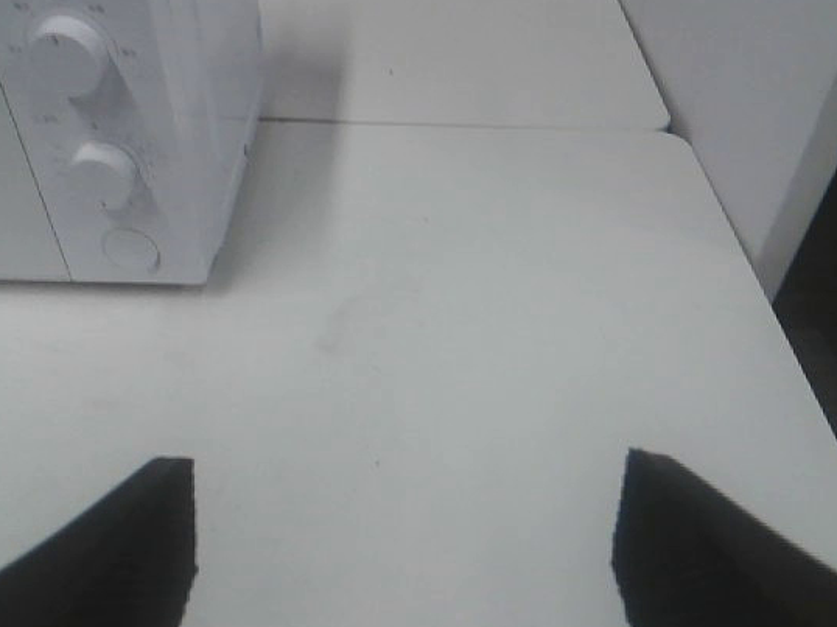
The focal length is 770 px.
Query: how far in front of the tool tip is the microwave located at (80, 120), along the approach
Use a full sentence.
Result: The forward distance from the fingertips along the tool axis to the microwave located at (80, 120) is 0.362 m.
